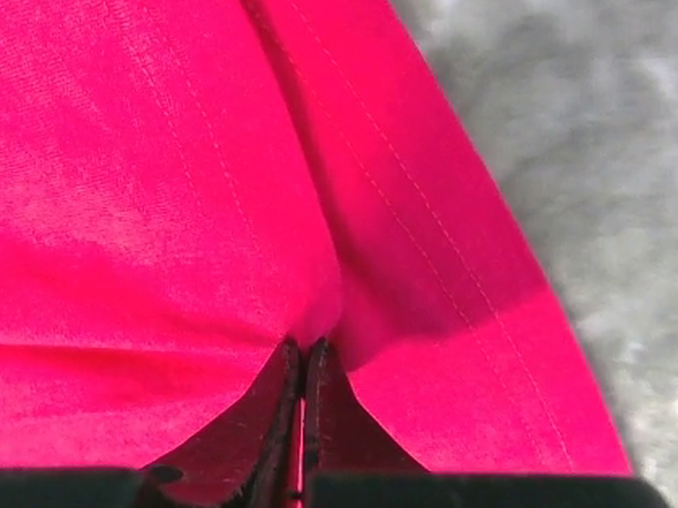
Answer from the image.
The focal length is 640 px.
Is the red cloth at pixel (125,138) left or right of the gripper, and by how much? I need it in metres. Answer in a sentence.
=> I'd say 0.034 meters left.
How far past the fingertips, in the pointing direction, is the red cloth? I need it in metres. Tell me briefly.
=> 0.018 meters along the approach axis.
